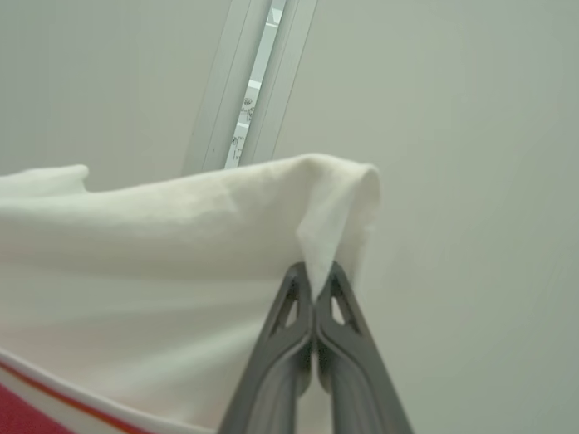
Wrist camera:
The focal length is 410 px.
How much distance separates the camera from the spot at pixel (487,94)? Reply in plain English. From where the picture was taken, the spot at pixel (487,94) is about 44.1 cm away.
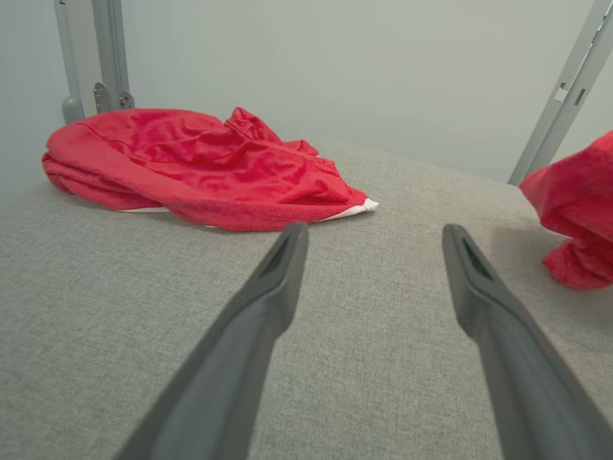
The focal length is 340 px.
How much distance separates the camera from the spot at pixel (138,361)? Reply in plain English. From where the picture was taken, the spot at pixel (138,361) is about 20.2 cm away.
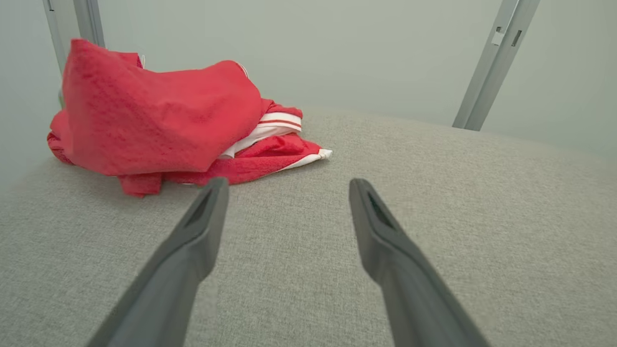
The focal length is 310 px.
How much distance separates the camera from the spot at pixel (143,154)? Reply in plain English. From where the picture was taken, the spot at pixel (143,154) is about 21.1 cm away.
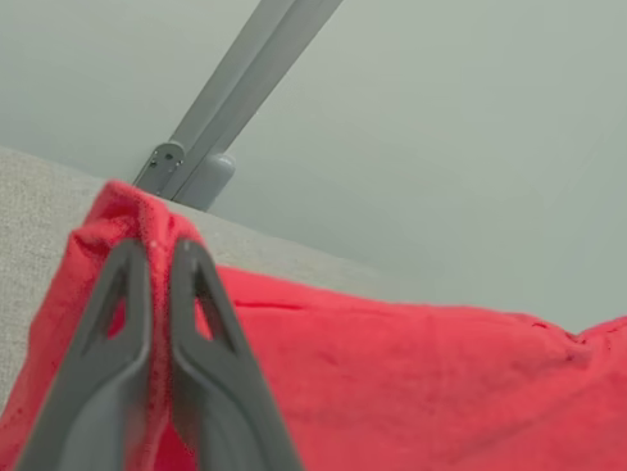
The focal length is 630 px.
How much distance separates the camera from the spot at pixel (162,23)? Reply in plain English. From where the picture was taken, the spot at pixel (162,23) is about 59.0 cm away.
